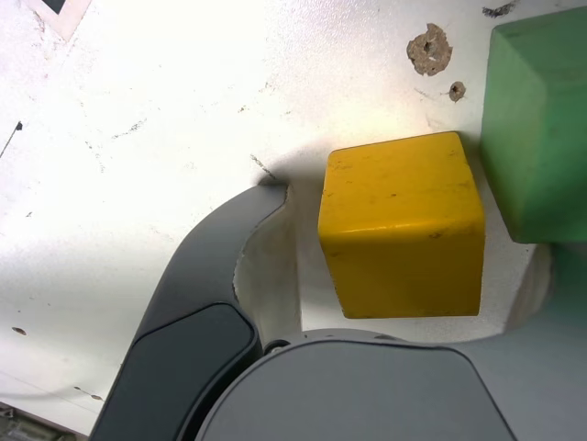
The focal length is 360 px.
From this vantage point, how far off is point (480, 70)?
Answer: 97 mm
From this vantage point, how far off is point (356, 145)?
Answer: 118 mm
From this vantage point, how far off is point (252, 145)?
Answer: 125 mm
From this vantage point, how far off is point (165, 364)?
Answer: 65 mm
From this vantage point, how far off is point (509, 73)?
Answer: 80 mm
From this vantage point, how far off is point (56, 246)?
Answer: 185 mm
